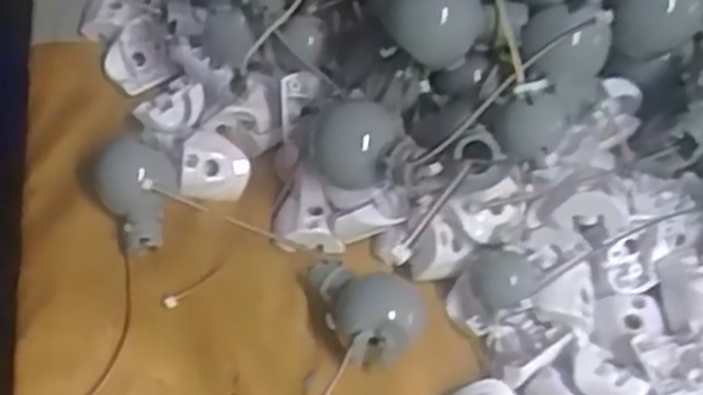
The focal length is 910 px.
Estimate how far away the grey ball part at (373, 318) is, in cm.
37.8
